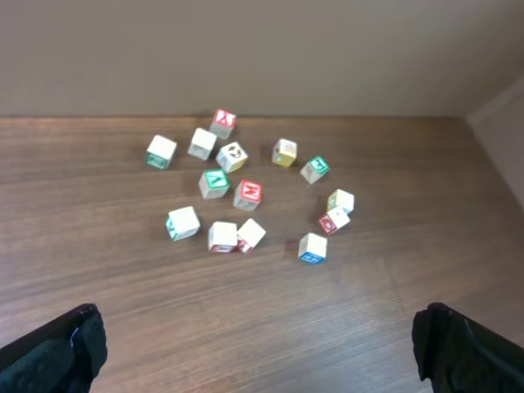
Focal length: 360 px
<question>From the wrist camera view, is the white cube at (313,243) on the gripper's left side? True or false?</question>
<answer>false</answer>
<question>From the wrist camera view, is the cream picture cube at (182,224) on the gripper's left side? True or false?</question>
<answer>true</answer>
<question>gripper pushed 18 centimeters where it points... still short of the white cube at (313,243)? True or false?</question>
<answer>true</answer>
<question>After a 45 centimeters push forward along its pointing axis, is the end effector still shy of the cream picture cube at (182,224)? True or false?</question>
<answer>false</answer>
